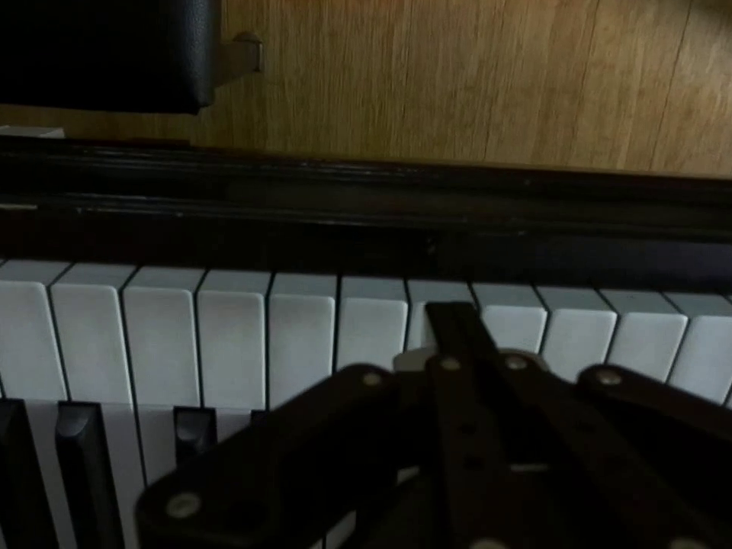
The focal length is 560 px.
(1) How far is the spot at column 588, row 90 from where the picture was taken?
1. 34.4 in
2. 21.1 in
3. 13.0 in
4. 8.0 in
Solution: 1
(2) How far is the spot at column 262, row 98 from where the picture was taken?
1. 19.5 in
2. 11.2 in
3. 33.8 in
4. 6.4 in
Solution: 3
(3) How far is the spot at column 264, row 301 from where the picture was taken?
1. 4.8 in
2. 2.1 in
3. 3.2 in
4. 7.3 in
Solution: 4
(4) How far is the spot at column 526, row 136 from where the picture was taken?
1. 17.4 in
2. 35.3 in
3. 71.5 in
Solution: 2
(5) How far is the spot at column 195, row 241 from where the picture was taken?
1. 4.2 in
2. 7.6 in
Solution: 2
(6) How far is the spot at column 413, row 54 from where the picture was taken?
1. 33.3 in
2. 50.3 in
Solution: 1
